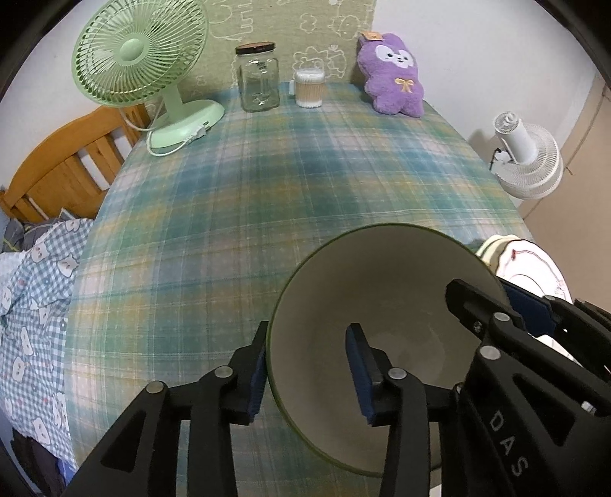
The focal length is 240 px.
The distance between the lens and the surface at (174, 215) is 25.3 cm.
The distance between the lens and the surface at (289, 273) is 22.0 cm.
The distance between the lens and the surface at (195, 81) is 37.7 cm.
